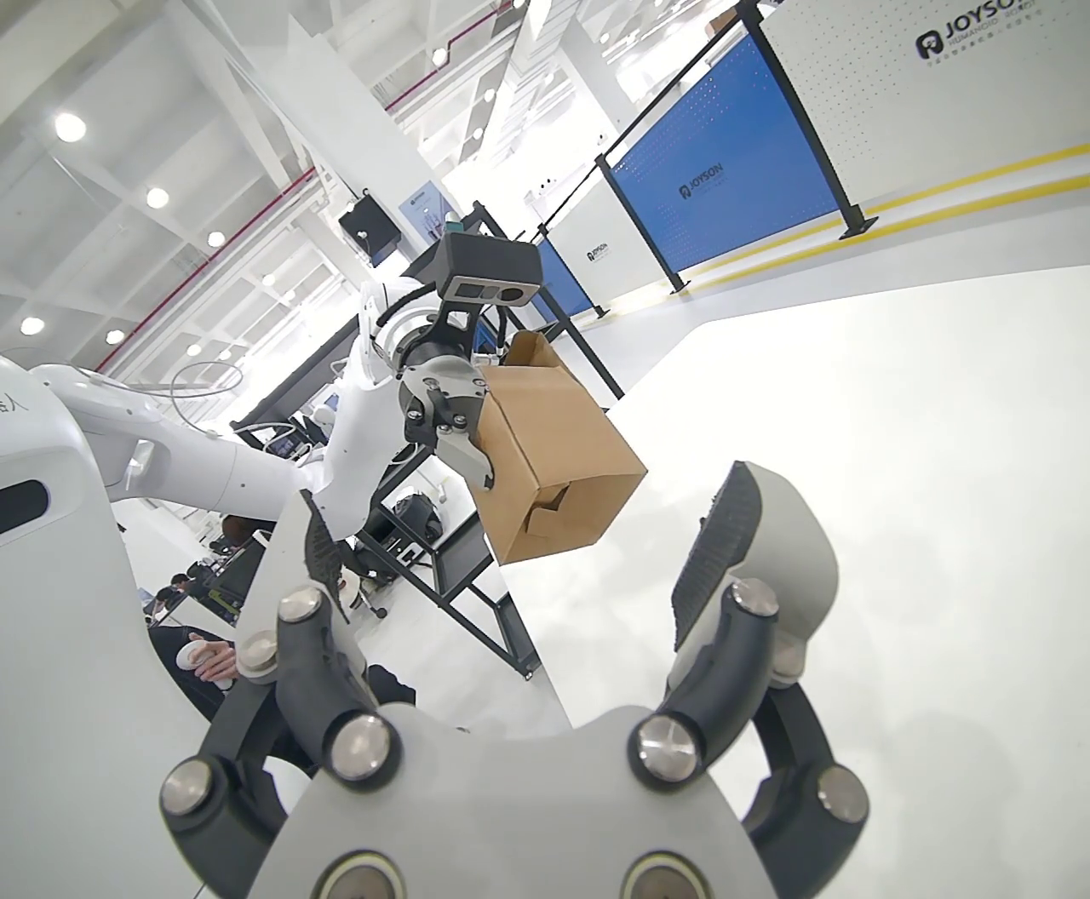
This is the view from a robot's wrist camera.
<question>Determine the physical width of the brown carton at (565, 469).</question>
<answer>Approx. 107 millimeters</answer>
